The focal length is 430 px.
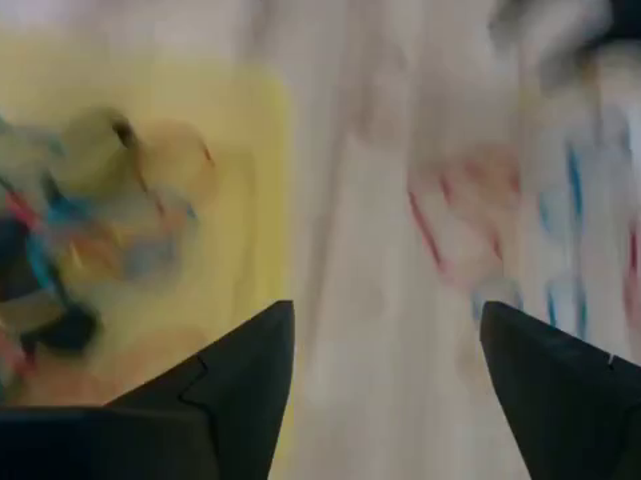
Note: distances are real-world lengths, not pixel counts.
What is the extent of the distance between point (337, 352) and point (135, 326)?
107mm

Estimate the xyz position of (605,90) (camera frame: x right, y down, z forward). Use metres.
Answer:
(0.261, -0.138, 0.377)

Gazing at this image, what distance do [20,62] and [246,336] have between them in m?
0.269

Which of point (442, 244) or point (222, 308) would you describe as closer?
point (222, 308)

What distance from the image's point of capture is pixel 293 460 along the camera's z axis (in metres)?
0.220

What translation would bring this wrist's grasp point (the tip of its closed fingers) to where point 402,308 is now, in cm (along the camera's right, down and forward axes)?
(3.3, 2.2, 15.4)

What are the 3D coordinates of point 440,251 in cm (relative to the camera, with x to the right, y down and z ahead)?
(7.9, 0.8, 28.1)

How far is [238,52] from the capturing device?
0.985ft

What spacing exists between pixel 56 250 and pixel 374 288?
17.3 centimetres

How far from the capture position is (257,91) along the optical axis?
0.293 m

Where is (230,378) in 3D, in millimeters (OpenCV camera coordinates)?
(-14, 21, 67)

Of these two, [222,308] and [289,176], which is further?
[289,176]

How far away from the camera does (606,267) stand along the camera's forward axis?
308 millimetres

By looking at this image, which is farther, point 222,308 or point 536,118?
point 536,118

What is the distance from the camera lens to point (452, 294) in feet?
0.895

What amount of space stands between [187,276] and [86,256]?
51 mm

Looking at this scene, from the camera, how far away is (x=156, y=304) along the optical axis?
0.232 m

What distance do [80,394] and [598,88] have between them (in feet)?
1.491

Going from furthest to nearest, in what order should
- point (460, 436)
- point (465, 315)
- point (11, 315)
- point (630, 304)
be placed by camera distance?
point (630, 304)
point (465, 315)
point (460, 436)
point (11, 315)

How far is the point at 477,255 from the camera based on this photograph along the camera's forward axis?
11.28 inches

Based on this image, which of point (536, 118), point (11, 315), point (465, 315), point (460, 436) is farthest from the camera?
point (536, 118)

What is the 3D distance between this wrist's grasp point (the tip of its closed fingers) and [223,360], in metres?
0.049

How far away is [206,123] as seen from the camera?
27.6 centimetres

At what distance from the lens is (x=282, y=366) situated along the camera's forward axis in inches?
3.60

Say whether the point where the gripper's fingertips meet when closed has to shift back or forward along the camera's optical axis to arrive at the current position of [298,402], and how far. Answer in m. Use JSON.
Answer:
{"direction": "forward", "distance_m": 0.123}

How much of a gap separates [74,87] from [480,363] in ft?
0.970

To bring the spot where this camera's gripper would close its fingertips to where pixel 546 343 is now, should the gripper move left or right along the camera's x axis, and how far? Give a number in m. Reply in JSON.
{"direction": "right", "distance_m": 0.024}
